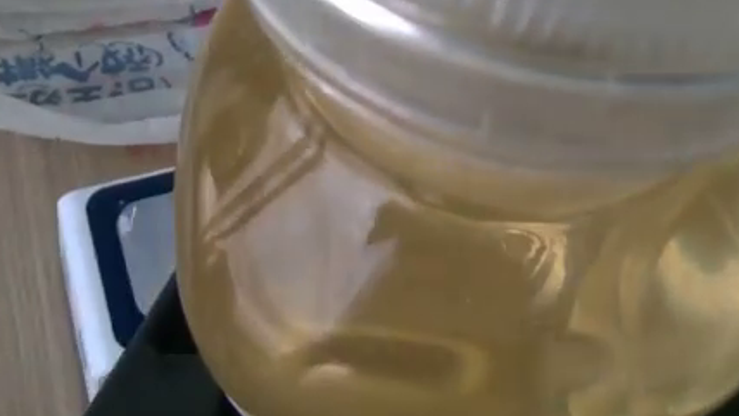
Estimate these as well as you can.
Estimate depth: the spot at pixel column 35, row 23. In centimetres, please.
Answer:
38 cm.
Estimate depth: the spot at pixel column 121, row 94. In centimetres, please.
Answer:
38 cm.
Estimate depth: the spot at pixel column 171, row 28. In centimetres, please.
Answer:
42 cm.
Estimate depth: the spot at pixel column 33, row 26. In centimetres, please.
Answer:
38 cm.
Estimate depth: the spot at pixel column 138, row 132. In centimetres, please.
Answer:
31 cm.
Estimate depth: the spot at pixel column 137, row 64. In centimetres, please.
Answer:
39 cm.
